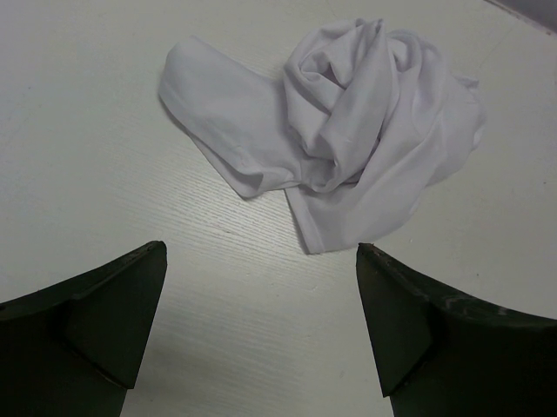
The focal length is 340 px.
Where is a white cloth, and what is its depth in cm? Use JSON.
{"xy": [368, 121], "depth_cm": 28.4}
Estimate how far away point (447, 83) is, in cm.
35.9
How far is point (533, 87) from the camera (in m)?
0.438
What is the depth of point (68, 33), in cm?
31.7
